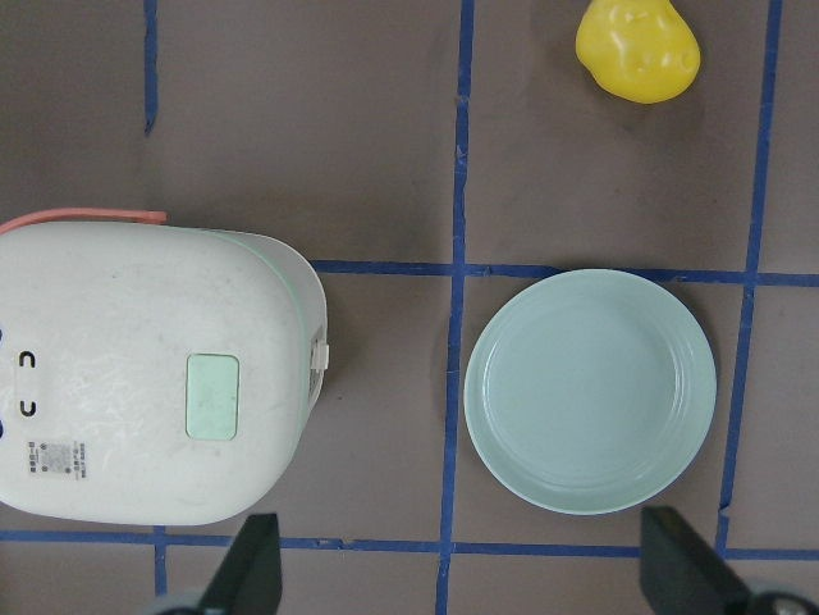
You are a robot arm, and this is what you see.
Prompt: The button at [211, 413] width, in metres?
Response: 0.025 m

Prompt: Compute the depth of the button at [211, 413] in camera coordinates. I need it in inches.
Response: 11.9 in

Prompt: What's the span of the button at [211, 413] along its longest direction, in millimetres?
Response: 44 mm

